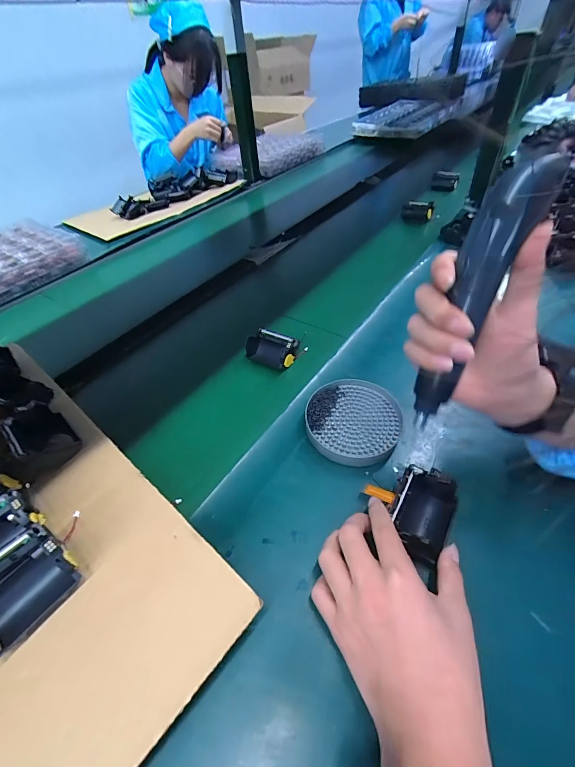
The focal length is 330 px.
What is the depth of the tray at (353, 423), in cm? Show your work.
Edge pixels: (304, 423), (402, 423)
Actual span ~ 12.0 cm
Span in pixels = 402 - 304 = 98 px
Distance = focal length * actual span / span in pixels = 330 * 12.0 / 98 = 40.4 cm
